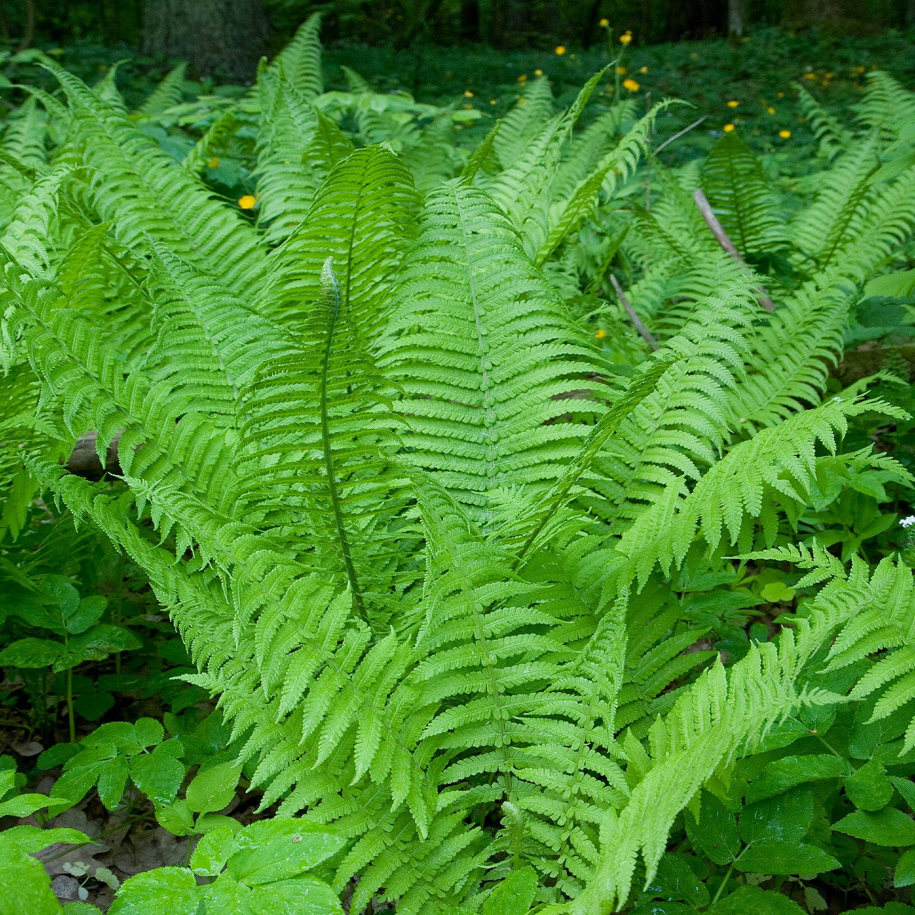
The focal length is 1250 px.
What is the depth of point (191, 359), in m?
1.941
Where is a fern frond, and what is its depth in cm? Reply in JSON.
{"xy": [482, 354], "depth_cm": 186.8}
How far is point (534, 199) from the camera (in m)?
2.422
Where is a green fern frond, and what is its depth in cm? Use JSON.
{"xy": [327, 450], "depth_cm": 157.6}
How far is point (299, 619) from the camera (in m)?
1.529
